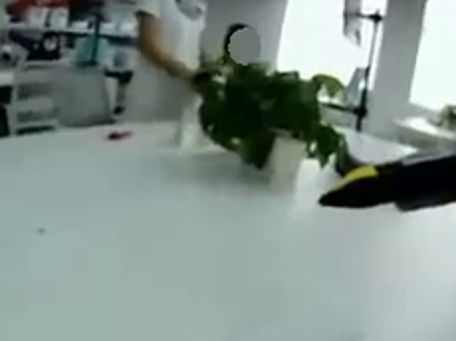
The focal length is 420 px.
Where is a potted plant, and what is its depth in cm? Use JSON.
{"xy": [256, 112], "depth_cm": 87.2}
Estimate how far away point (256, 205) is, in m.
0.830
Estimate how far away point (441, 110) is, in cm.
480.5
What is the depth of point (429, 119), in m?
4.623
